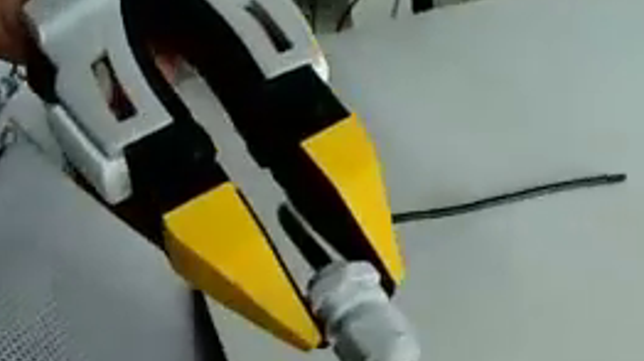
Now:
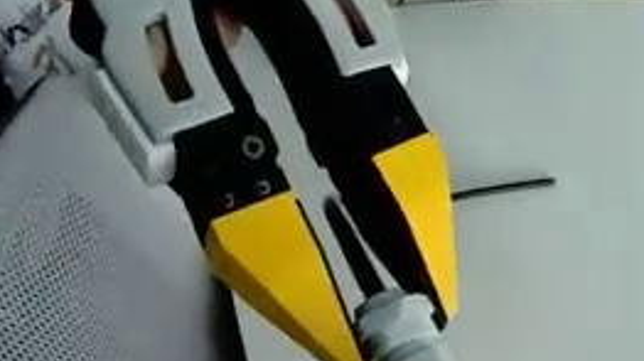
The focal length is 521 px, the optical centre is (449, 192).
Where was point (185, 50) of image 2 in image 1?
[126, 77]
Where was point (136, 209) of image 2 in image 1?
[112, 255]
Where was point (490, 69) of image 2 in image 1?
[433, 77]
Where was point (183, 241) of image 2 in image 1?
[160, 278]
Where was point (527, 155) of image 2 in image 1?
[479, 150]
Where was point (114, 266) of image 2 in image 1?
[97, 311]
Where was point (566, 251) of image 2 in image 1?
[531, 232]
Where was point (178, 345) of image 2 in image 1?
out of view
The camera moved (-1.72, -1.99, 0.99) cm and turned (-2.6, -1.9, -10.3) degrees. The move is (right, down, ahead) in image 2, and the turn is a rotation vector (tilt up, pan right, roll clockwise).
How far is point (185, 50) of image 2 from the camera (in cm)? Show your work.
In image 1: (126, 77)
Lens distortion: too large to triangulate
Depth by eye ≈ 11.3 cm
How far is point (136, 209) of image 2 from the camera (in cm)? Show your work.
In image 1: (112, 255)
Lens distortion: too large to triangulate
Depth by eye ≈ 27.2 cm
